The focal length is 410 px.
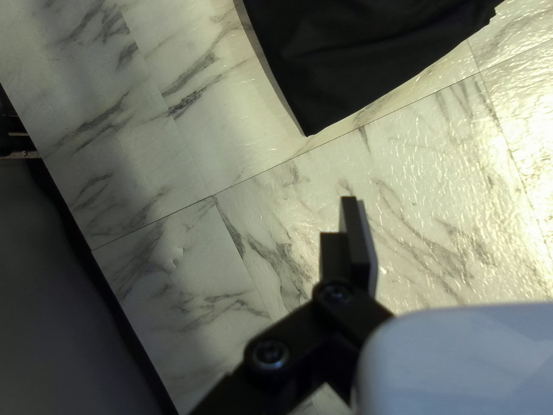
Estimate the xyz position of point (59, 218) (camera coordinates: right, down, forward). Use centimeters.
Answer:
(-24.4, 1.2, 49.5)

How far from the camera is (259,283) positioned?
0.471 m

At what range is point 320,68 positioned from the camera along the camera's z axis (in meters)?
0.407

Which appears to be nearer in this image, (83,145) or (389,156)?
(389,156)

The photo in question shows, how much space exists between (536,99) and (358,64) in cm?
18.4

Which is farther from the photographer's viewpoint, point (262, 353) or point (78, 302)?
point (78, 302)

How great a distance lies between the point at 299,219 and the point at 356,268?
13.64 inches

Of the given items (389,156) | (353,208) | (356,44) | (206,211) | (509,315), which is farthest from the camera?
(206,211)

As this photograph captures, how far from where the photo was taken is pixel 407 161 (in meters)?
0.434

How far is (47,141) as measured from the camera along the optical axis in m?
0.482

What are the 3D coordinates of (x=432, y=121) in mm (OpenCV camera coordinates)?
(161, -88, 425)

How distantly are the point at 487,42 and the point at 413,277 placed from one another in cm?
25.0

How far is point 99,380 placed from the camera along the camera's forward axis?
18.16 inches

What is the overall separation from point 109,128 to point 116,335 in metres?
0.237

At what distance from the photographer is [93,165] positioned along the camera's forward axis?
47.9 cm

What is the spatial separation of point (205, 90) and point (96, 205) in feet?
0.578

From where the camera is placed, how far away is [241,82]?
1.464ft

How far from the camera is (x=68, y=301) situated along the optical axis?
1.543 ft

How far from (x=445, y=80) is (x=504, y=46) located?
6.4 centimetres

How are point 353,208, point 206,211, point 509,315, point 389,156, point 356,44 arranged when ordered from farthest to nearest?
1. point 206,211
2. point 389,156
3. point 356,44
4. point 353,208
5. point 509,315

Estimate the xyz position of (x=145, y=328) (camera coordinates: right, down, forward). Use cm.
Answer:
(-15.1, 14.0, 49.5)

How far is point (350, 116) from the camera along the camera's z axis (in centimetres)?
43.6
